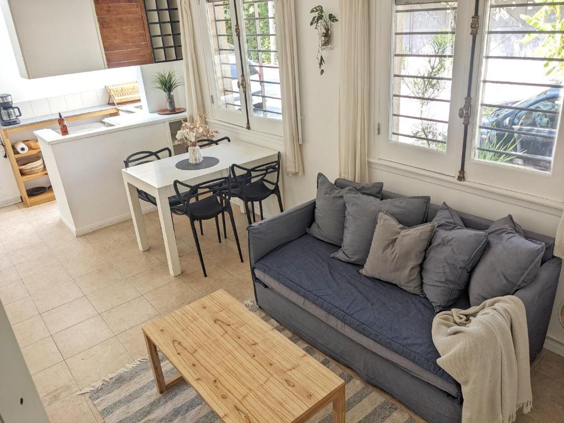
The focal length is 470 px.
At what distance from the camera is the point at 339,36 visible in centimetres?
336

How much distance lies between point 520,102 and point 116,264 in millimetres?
3443

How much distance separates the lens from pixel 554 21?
2297 mm

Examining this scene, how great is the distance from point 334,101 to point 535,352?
2.16 meters

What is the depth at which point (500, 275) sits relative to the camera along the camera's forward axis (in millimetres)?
2318

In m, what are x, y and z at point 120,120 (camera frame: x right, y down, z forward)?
(-1.79, -1.00, 5.18)

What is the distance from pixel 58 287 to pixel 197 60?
8.69 feet

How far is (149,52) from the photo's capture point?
514cm

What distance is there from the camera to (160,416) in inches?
101

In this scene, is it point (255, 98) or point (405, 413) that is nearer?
point (405, 413)

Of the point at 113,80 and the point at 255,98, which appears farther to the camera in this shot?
the point at 113,80

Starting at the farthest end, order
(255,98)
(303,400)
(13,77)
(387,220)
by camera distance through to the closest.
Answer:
(13,77)
(255,98)
(387,220)
(303,400)

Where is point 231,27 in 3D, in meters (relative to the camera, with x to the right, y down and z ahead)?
(-0.47, -1.70, 4.32)

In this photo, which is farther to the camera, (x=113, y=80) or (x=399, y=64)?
(x=113, y=80)

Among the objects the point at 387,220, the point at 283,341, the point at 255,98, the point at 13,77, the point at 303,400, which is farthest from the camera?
the point at 13,77

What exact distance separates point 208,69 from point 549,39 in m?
3.35

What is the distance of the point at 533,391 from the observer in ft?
8.36

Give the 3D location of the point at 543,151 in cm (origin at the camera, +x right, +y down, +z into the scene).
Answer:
(142, -33, 253)

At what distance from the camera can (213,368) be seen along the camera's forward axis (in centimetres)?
225

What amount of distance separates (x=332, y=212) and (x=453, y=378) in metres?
1.42

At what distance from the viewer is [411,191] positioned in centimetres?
328

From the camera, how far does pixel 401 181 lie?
331 centimetres

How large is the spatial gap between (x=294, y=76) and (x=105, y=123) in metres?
2.63
